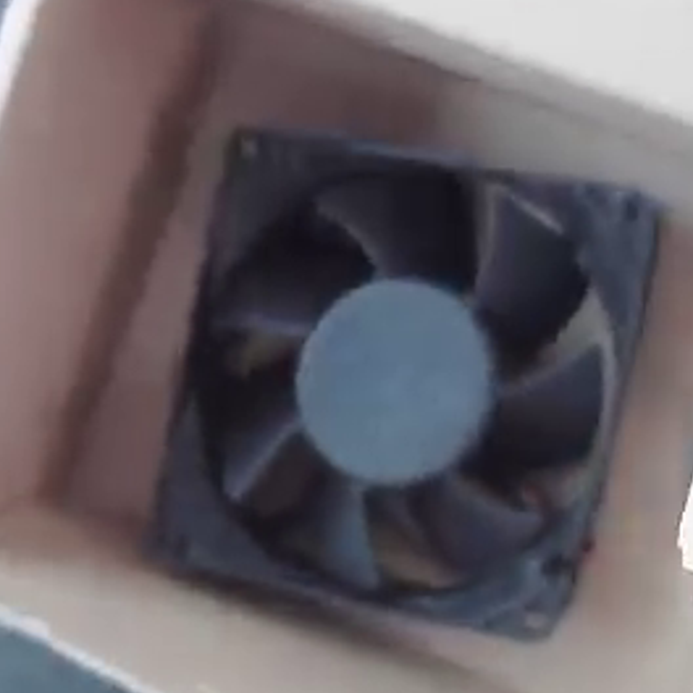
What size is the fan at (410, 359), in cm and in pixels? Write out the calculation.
Actual span ≈ 9.1 cm
Edge pixels: (366, 601), (446, 164)
Span in the image = √((446 - 366)² + (601 - 164)²) = 444 px
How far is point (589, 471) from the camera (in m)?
0.271
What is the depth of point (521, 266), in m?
0.281
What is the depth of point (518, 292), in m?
0.281
